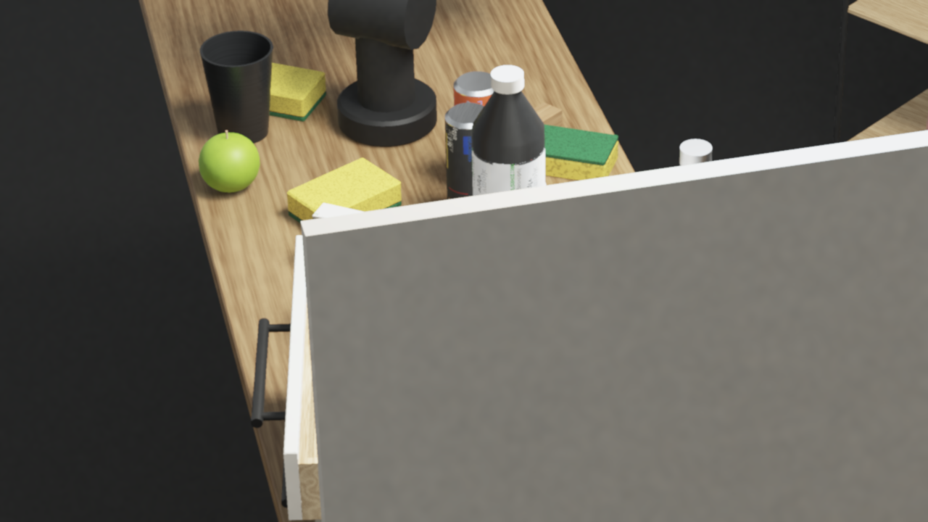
<question>If I'm looking through this camera, how far away is the point at column 587, row 162?
A: 1.50 m B: 2.94 m</question>
<answer>B</answer>
<question>Depth to the cup at column 239, row 82, please.
A: 1.71 m B: 0.98 m C: 2.97 m D: 0.57 m</question>
<answer>C</answer>
<question>does the sponge at column 578, row 153 exceed 4 m in distance from the camera
A: No B: Yes</question>
<answer>A</answer>
<question>Is the point at column 676, row 414 in front of the point at column 415, row 114, as seen from the camera?
A: Yes B: No</question>
<answer>A</answer>
<question>Is the point at column 396, row 41 or is the point at column 521, row 85 the farther one from the camera?
A: the point at column 396, row 41 B: the point at column 521, row 85</question>
<answer>A</answer>
<question>Next, the distance between the sponge at column 578, row 153 and the cup at column 239, row 82.
A: 0.40 m B: 0.80 m</question>
<answer>A</answer>
<question>Roughly how far is the point at column 396, row 41 from the point at column 521, row 85 in the actual scene?
A: 0.60 m B: 0.96 m</question>
<answer>A</answer>
